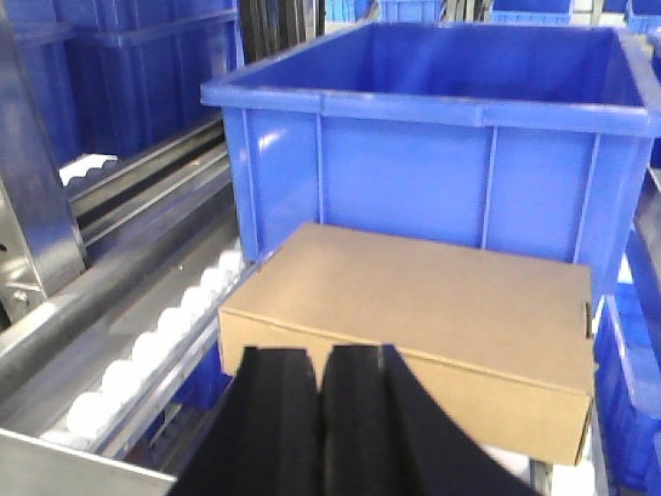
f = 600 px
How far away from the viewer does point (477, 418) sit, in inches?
The depth is 14.3 in.
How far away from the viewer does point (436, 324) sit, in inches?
The depth is 15.3 in.
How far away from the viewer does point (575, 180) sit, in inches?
The depth is 17.0 in.
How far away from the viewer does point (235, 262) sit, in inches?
The depth is 22.1 in.
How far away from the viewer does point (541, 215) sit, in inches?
The depth is 17.9 in.
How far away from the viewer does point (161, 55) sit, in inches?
The depth is 31.5 in.
